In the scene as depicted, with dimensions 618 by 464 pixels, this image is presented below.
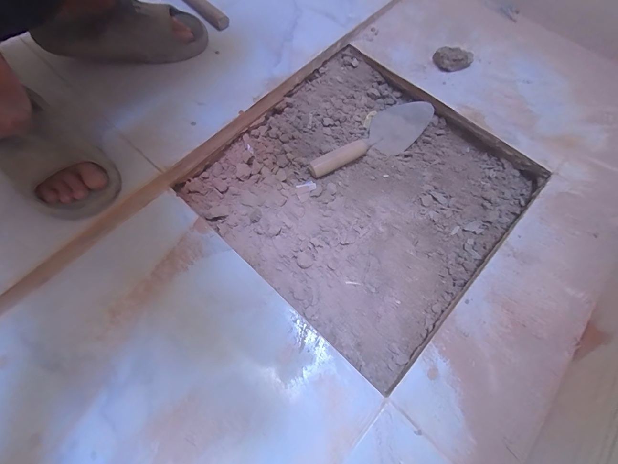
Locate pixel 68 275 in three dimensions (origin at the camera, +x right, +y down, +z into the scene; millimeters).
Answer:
(-370, 66, 461)

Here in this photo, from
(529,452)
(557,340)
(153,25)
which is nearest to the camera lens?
(529,452)

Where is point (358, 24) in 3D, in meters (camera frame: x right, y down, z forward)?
(0.114, -0.474, 0.686)

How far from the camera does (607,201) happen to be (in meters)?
0.524

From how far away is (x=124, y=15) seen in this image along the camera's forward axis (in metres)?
0.551

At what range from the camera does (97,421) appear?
40.0cm

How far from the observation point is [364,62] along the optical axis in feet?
2.247

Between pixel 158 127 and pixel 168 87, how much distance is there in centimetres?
10.7

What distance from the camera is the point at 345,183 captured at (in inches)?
22.60

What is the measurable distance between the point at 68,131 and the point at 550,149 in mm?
856

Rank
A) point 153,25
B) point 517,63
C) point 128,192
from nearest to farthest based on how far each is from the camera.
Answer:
point 128,192
point 153,25
point 517,63

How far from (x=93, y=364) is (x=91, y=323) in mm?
58

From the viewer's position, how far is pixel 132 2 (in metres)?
0.544

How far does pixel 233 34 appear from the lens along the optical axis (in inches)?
26.32

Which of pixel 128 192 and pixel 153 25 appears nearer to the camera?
pixel 128 192

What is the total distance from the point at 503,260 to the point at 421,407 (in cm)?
26.5

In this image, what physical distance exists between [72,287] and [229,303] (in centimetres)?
23.7

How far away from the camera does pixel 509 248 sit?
0.497 m

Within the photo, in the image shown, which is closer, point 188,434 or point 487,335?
point 188,434

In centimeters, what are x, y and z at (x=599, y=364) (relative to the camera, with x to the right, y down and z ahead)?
(38.4, 17.5, 39.6)

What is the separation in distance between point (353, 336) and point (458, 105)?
503 millimetres

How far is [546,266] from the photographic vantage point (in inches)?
19.08

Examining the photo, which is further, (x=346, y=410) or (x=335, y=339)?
(x=335, y=339)
